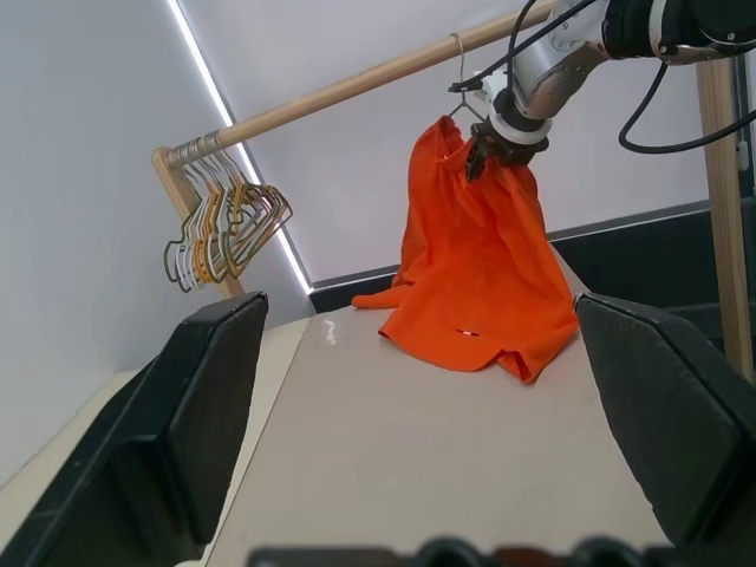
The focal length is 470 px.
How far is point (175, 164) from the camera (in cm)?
72.3
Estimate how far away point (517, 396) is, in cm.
41.7
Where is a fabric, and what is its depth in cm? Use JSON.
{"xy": [478, 294], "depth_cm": 58.1}
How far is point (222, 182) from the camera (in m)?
0.742
